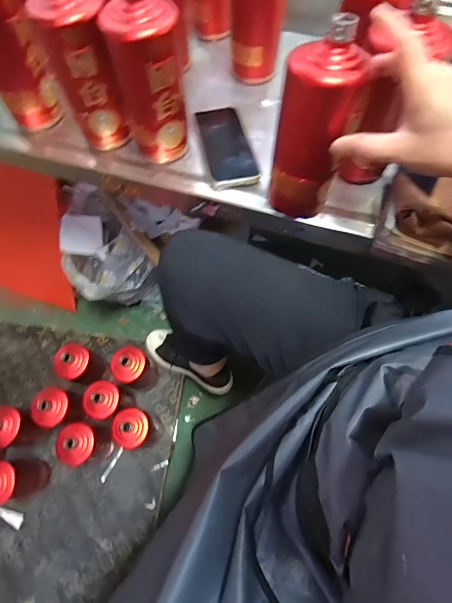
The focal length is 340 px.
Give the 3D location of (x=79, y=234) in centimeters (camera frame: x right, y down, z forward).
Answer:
(-38.1, -17.5, 88.5)

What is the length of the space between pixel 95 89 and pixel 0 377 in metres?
0.844

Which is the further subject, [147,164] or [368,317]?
[147,164]

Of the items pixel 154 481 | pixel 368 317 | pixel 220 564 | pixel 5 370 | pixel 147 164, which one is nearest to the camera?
pixel 220 564

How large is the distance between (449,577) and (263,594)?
262 mm

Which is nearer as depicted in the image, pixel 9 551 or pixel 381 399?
pixel 381 399

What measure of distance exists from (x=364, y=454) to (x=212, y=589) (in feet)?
0.716

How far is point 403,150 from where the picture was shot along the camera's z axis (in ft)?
0.981

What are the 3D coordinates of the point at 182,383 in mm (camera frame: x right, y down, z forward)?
(-114, 214, 897)

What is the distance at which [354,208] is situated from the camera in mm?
457

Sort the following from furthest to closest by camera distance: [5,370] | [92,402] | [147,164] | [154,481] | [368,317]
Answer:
[5,370]
[154,481]
[92,402]
[147,164]
[368,317]

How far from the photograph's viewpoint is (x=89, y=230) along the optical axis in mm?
880

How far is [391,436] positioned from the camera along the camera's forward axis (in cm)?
23.0

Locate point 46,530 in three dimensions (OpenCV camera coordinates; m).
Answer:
(-0.411, 0.524, 0.781)

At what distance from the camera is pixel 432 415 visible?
0.207m

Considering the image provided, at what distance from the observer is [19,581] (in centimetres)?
73.7

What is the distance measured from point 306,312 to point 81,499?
72.2 cm

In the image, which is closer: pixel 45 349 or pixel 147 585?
pixel 147 585

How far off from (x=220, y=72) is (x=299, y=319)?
441 mm

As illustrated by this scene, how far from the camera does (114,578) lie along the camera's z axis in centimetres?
72.7

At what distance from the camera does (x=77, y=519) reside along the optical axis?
78.8cm

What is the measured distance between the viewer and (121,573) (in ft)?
2.388

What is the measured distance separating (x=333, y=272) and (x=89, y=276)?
657mm
